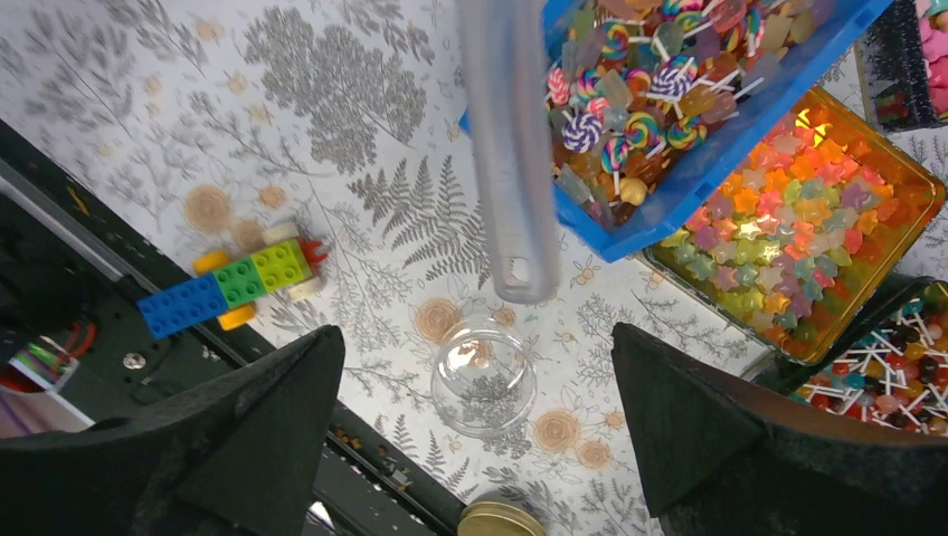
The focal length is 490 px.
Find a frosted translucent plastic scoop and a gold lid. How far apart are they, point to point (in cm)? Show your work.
Frosted translucent plastic scoop: at (502, 44), depth ≈ 15.2 cm
Gold lid: at (499, 513), depth ≈ 43.0 cm
Offset across the image ≈ 28.7 cm
Depth offset = 43.0 - 15.2 = 27.8 cm
Total distance = √(offset across the image² + depth offset²) = √(28.7² + 27.8²) = 40.0 cm
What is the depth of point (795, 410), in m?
0.080
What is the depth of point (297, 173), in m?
0.401
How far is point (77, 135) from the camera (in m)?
0.395
